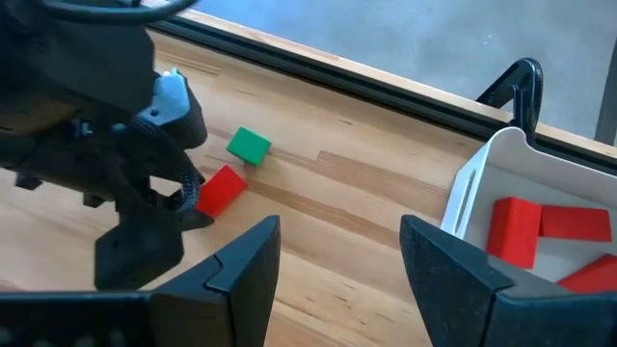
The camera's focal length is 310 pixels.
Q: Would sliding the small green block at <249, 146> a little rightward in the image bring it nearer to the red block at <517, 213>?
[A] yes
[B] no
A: [A]
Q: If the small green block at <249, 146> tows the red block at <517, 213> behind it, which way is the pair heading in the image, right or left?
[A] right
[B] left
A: [B]
